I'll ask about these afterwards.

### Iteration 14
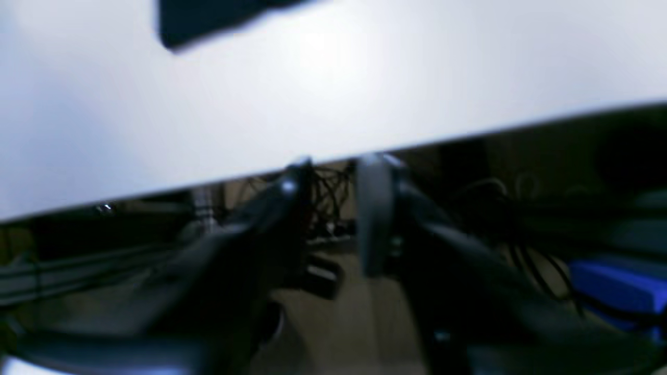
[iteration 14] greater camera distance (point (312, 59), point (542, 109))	point (312, 59)

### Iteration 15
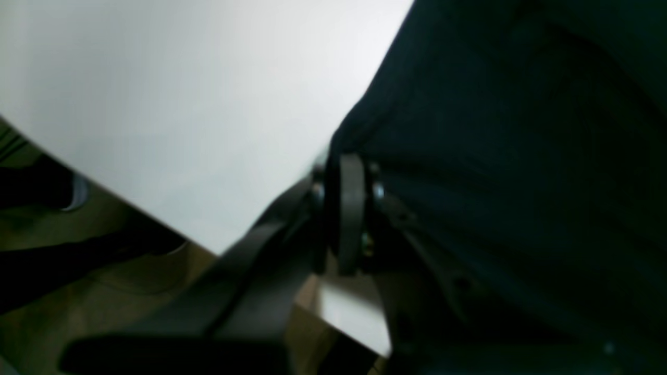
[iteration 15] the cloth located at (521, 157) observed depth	157 millimetres

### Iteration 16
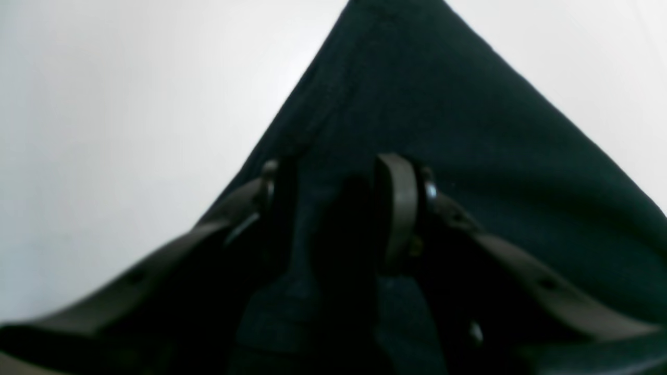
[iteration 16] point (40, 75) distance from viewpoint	106 millimetres
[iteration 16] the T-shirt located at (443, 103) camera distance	143 millimetres

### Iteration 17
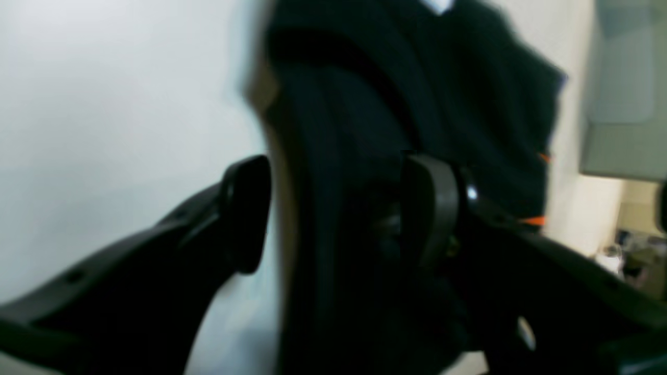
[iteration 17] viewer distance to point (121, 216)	100 millimetres
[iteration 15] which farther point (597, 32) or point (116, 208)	point (116, 208)
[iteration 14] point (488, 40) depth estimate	155 millimetres
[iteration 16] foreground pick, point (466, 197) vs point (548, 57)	point (466, 197)
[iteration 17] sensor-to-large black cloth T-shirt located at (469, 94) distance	228 millimetres
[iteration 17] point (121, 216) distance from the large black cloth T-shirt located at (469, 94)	239 millimetres
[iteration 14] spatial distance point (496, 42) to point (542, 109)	44 millimetres
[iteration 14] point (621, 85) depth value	139 millimetres
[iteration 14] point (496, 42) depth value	154 millimetres
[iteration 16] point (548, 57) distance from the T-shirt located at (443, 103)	88 millimetres
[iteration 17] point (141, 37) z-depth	98 millimetres
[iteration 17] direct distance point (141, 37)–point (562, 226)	609 millimetres
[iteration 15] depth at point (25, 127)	160 millimetres
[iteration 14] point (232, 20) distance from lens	193 millimetres
